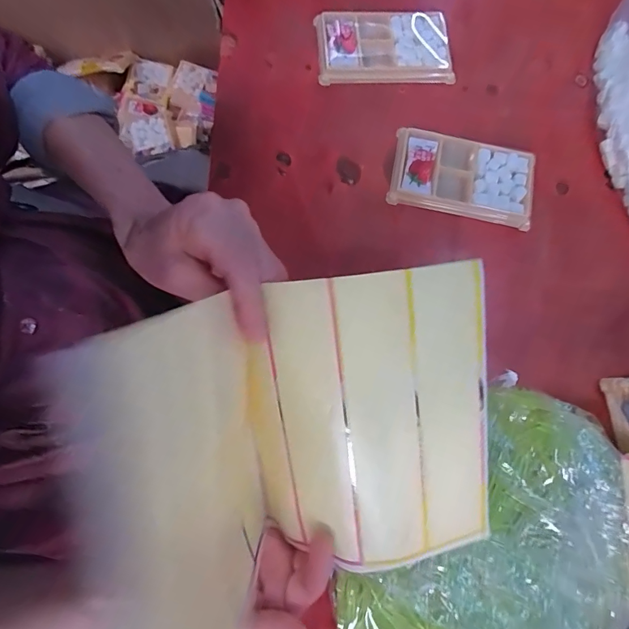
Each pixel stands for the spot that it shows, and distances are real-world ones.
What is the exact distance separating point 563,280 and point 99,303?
0.420 m

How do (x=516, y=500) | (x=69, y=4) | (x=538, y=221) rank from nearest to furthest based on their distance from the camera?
(x=516, y=500) < (x=538, y=221) < (x=69, y=4)

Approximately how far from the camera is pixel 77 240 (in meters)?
0.389

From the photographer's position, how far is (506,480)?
10.65 inches

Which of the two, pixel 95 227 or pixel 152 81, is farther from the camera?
pixel 152 81

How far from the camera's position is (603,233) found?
36.7cm

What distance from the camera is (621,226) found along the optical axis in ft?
1.206

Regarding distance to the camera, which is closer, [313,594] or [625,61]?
[313,594]

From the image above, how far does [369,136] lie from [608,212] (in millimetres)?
249

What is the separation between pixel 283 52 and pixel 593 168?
334mm

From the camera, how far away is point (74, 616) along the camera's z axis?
26.6 cm

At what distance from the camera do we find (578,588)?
0.247 meters

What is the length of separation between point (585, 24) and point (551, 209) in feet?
0.792

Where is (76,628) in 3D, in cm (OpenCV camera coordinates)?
(-14.9, 19.8, 26.5)

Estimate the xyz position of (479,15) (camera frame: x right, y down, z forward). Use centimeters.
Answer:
(17.6, -31.8, 40.5)

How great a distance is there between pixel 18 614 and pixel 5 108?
0.333 metres

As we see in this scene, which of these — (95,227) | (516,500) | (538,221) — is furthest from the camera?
(95,227)

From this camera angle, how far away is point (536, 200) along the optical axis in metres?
0.375

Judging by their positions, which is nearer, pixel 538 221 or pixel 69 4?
pixel 538 221

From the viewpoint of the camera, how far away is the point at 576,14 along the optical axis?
0.425 meters

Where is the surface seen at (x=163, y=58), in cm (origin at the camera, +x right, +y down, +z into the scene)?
(-28.1, -48.6, 76.8)

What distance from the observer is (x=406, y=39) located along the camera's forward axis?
15.64 inches

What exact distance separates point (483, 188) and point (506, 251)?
6.3cm
